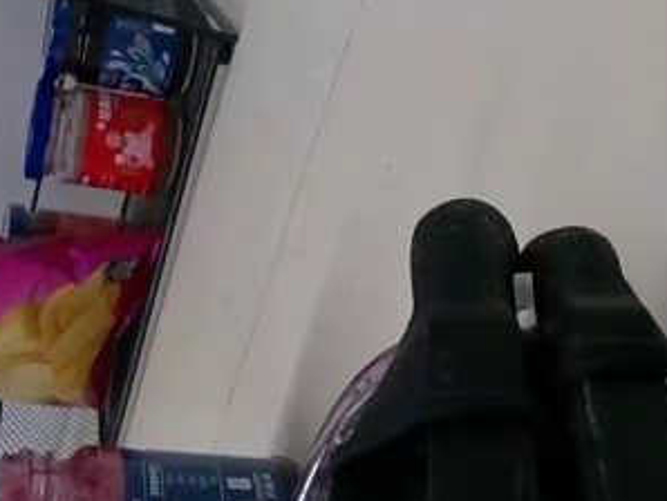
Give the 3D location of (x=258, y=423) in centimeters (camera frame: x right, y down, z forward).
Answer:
(-2.5, 5.9, 30.9)

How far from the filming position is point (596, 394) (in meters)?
0.07

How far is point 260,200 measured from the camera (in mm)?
354

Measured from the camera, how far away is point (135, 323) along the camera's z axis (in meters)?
0.56

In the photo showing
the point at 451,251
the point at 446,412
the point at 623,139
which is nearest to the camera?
the point at 446,412

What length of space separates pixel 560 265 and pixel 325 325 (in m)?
0.18

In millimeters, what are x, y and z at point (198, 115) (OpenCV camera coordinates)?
(-71, -73, 479)

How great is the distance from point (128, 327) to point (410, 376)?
506 mm

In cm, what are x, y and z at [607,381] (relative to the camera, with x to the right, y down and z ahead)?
(2.1, 1.0, 6.7)

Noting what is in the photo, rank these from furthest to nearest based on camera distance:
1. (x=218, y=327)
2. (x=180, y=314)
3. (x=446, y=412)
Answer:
(x=180, y=314), (x=218, y=327), (x=446, y=412)

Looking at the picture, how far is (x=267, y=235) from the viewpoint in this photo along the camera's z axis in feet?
1.11

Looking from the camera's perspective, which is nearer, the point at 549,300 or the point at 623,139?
the point at 549,300

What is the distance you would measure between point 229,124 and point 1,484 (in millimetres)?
235

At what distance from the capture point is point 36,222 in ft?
1.91

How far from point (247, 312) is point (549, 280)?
0.26m

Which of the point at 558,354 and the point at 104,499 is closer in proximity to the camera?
the point at 558,354

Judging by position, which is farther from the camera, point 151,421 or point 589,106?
point 151,421

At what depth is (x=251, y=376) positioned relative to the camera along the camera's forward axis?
32.7 centimetres

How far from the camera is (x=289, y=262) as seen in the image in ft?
1.01

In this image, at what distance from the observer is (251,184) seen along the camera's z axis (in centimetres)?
37.4

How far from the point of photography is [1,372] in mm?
525

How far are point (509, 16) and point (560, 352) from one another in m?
0.14

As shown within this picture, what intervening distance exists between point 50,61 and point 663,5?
0.43 m
